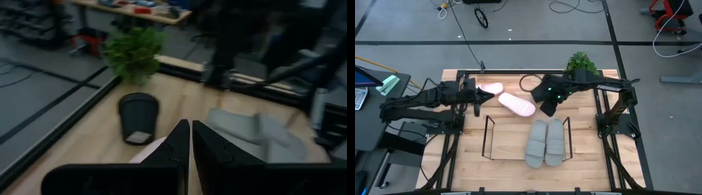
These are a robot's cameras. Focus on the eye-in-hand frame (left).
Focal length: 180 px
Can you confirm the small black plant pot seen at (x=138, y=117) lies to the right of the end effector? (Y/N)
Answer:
N
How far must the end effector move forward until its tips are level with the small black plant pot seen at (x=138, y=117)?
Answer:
284 mm
